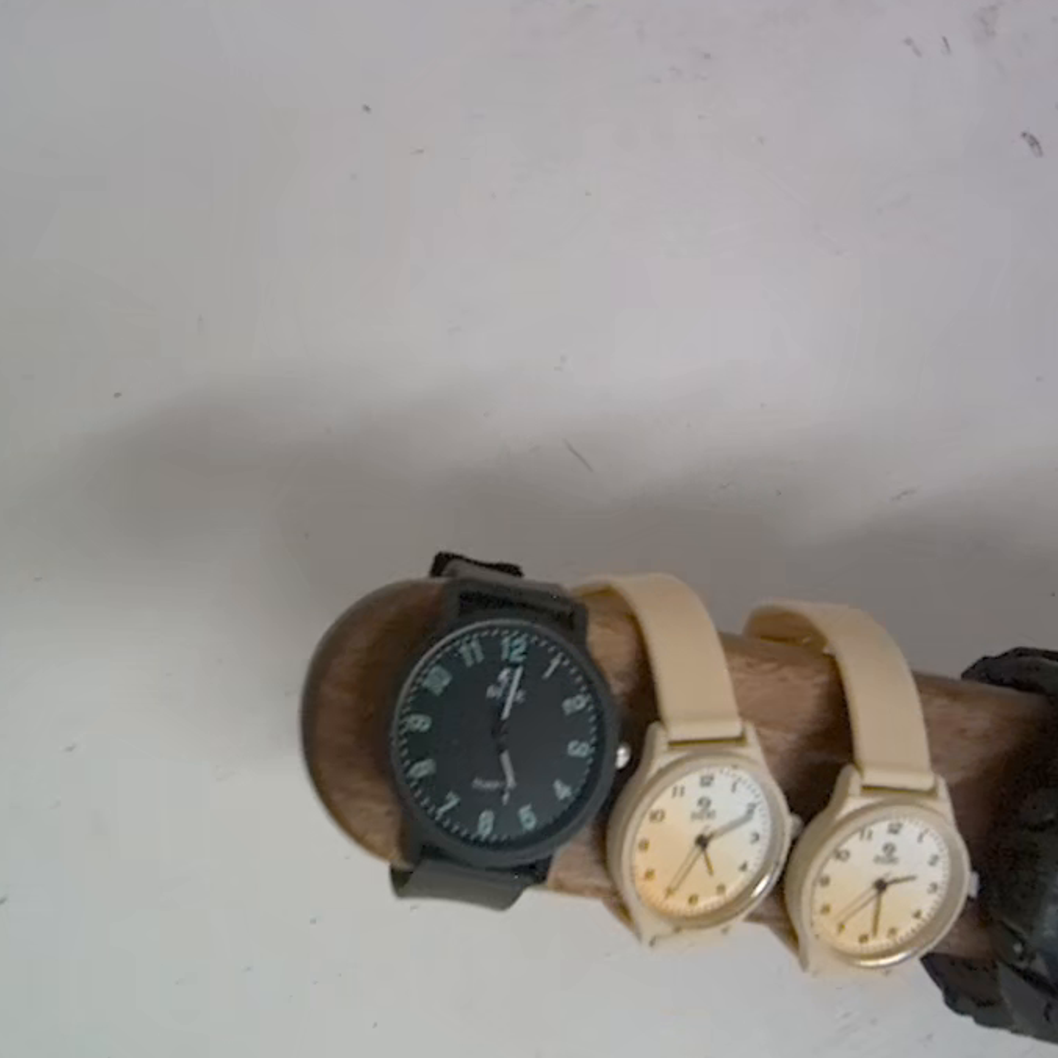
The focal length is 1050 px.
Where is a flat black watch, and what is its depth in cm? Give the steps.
Pixel: (501, 748)
Edges: (468, 872), (541, 584)
Apparent span = √((541 - 468)² + (872 - 584)²) = 297 px
Actual span ≈ 4.8 cm
Distance = focal length · actual span / apparent span = 1050 · 4.8 / 297 = 17.0 cm
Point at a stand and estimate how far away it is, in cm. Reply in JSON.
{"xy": [777, 697], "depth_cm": 19.1}
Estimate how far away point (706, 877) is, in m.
0.18
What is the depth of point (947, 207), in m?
0.33
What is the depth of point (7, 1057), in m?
0.24
